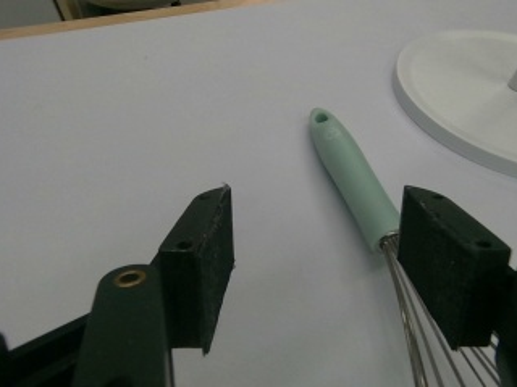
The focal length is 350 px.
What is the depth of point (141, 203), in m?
0.21
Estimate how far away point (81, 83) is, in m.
0.29
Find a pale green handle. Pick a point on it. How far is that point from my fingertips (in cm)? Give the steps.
Where the fingertips would meet: pixel (311, 216), depth ~ 11.4 cm
Pale green handle: pixel (372, 208), depth ~ 18.5 cm
Ahead = object depth - fingertip depth = 18.5 - 11.4 = 7.1 cm
Right of the fingertips ~ 3.8 cm
Down from the fingertips ~ 0.0 cm
Straight-line distance = sqrt(ahead**2 + right**2 + down**2) = sqrt(7.1**2 + 3.8**2 + 0.0**2) = 8.1 cm
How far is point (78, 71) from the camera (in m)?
0.30
